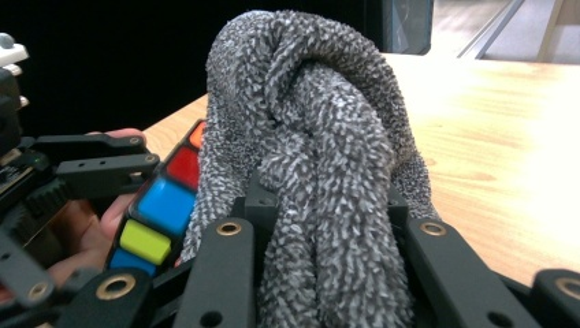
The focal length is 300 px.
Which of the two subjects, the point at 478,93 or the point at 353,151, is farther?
the point at 478,93

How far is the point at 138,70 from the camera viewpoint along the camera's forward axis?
2.575 ft

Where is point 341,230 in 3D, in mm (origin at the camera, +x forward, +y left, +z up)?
(67, -12, -15)

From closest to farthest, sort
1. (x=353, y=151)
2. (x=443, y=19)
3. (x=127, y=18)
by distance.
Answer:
(x=353, y=151) < (x=127, y=18) < (x=443, y=19)

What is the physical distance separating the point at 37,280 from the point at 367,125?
0.13 meters

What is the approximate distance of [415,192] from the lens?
4.53 inches

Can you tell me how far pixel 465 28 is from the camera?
2072 millimetres

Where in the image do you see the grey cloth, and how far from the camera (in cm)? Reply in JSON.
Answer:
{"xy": [322, 156], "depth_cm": 7.8}

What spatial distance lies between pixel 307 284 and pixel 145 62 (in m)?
0.88

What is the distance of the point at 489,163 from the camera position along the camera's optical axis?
0.893 ft

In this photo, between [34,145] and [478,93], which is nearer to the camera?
[34,145]

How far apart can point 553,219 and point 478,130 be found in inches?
4.78

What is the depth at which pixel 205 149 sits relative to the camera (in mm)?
103

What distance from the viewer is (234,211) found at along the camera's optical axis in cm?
8.3

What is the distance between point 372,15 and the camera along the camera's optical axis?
4.342 ft

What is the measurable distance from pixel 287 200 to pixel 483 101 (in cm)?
36.5

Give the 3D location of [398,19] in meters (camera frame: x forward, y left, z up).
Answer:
(1.516, -0.566, 0.747)

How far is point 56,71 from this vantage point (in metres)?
0.66
